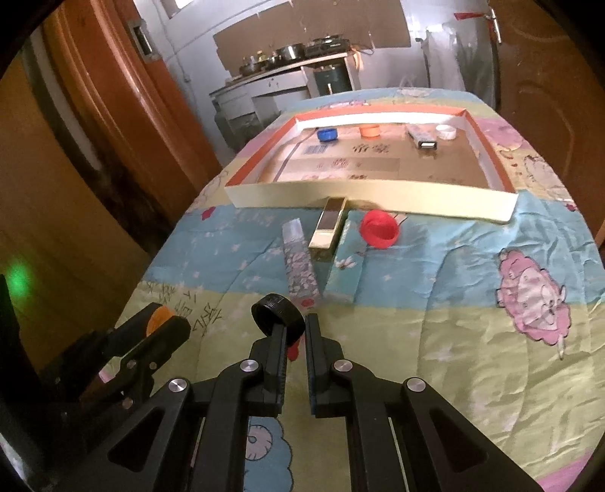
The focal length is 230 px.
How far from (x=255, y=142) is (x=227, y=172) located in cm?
11.4

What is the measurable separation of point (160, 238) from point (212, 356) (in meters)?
0.224

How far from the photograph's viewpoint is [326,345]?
94mm

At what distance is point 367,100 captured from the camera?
0.430m

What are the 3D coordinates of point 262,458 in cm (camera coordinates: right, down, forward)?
(-2.2, 12.1, 10.2)

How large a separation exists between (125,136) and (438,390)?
415mm

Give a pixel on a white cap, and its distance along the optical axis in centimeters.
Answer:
[446, 131], 23.2 centimeters

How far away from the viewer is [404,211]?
0.186m

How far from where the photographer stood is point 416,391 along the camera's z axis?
0.061m

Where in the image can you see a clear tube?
(298, 260)

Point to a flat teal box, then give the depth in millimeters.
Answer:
[344, 268], 161 millimeters

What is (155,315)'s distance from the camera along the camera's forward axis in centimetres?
14.1

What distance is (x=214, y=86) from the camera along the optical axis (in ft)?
6.355

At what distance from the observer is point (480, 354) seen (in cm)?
9.9

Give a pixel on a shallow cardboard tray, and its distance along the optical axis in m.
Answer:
(362,197), 0.194 m

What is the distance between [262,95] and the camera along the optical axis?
162.0 centimetres

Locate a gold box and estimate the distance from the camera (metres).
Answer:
(328, 226), 0.184 metres

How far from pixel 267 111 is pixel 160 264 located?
2.003 m

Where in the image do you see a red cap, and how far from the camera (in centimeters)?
(379, 229), 17.0 centimeters

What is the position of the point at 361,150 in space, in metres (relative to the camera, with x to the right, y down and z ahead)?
(0.079, -0.136, 0.264)

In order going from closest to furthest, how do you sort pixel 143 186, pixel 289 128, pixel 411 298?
pixel 411 298
pixel 143 186
pixel 289 128

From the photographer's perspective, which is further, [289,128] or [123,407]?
[289,128]

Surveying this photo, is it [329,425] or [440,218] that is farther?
[440,218]
